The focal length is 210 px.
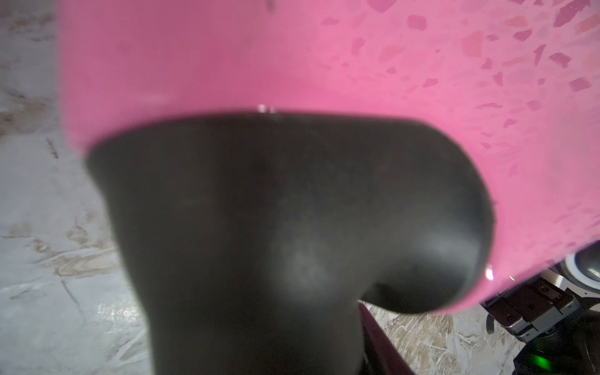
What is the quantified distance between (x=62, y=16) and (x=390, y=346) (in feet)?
1.059

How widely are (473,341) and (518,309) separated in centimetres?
33.4

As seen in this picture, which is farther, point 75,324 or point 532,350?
point 532,350

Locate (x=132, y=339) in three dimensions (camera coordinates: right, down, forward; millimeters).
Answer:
(-159, 133, 204)

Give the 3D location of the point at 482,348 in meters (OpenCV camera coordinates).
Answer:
(0.419, 0.327, 0.472)

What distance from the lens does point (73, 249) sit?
18.7 cm

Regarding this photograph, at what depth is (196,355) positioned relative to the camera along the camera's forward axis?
0.059m

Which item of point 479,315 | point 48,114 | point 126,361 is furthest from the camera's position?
point 479,315

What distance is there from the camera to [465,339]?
0.443 m

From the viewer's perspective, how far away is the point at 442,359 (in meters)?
0.409

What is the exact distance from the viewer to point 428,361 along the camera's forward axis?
39.1 cm

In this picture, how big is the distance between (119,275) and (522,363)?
0.496 meters

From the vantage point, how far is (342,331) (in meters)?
0.061

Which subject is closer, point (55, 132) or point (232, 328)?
point (232, 328)

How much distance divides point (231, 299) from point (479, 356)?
66.4 centimetres

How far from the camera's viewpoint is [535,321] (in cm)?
21.4

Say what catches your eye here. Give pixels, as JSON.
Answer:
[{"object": "black wheel housing", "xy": [276, 227]}]

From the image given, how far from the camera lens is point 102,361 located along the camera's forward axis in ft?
0.639
